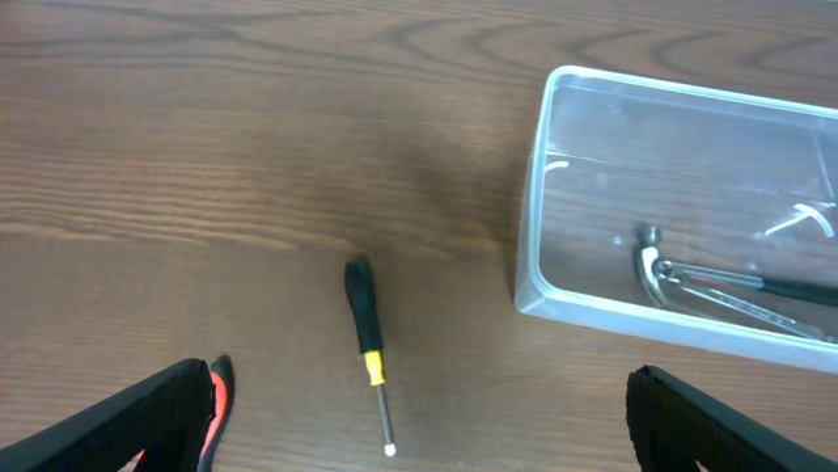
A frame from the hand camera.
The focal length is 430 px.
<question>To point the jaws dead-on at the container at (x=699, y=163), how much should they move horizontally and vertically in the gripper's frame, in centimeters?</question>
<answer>right 26.6 centimeters, then down 4.2 centimeters</answer>
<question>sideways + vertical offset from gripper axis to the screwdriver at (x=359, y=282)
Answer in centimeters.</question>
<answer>left 5.0 centimeters, then down 11.2 centimeters</answer>
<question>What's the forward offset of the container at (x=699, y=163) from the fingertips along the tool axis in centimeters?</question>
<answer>32.3 centimeters</answer>
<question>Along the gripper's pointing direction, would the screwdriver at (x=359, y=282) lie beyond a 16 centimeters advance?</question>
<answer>yes</answer>
